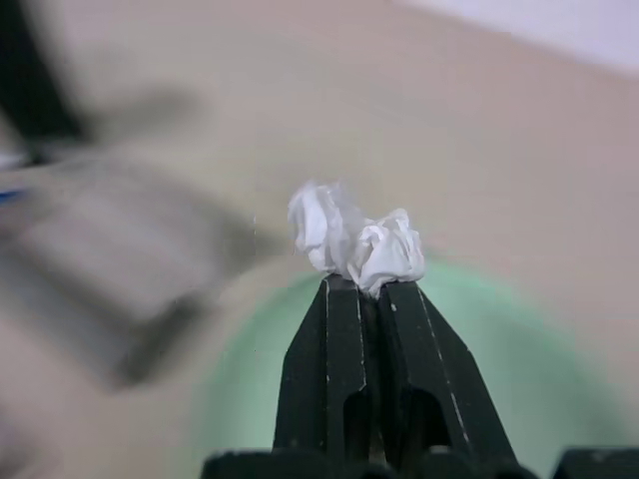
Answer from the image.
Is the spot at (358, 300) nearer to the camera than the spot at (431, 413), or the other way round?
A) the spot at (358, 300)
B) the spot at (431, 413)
B) the spot at (431, 413)
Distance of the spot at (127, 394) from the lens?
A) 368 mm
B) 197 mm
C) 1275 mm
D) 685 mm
B) 197 mm
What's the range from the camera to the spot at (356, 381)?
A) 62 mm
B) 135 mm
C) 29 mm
A) 62 mm
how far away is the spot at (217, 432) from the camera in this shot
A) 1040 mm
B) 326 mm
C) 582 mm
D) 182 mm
D) 182 mm
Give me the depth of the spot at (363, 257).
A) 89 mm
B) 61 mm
A) 89 mm
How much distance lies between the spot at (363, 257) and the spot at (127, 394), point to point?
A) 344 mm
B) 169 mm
B) 169 mm
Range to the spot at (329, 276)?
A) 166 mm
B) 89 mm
B) 89 mm
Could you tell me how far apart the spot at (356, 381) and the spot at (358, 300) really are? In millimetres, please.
22 mm
